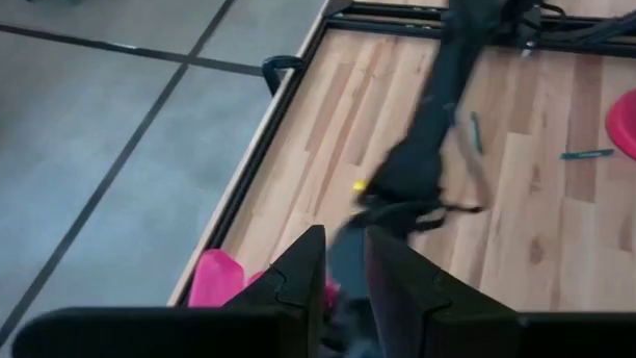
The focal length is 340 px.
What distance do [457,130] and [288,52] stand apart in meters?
1.683

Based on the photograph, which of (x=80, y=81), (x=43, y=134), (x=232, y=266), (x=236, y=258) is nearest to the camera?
(x=232, y=266)

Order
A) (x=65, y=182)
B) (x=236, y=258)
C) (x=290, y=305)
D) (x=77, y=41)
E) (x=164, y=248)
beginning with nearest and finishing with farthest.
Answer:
(x=290, y=305)
(x=236, y=258)
(x=164, y=248)
(x=65, y=182)
(x=77, y=41)

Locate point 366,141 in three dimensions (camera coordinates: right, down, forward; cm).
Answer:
(9.0, -7.1, 63.1)

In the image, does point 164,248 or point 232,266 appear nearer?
point 232,266

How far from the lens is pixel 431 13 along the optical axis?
2.417 ft

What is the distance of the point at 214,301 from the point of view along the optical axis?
1.431ft

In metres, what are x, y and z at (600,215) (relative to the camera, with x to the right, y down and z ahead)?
(0.418, 0.055, 0.492)

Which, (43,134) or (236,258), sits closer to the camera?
(236,258)

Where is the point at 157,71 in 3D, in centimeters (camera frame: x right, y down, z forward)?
(-105.1, -70.3, 220.1)

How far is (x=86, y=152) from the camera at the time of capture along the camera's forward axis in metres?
1.935

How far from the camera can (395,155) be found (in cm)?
36.4

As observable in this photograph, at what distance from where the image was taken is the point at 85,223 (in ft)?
5.528

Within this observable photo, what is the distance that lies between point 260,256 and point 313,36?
0.511 metres

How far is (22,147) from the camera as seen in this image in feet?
6.708

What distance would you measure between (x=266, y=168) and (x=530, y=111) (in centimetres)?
48.8

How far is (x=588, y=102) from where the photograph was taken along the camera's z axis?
0.585 metres

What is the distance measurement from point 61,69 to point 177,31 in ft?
2.853

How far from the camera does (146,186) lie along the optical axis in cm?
173.8

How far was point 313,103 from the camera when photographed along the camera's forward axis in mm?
698

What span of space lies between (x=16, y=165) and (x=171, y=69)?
1.072 meters

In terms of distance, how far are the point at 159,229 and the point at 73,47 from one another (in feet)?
6.126

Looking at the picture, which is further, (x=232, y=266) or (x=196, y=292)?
(x=232, y=266)
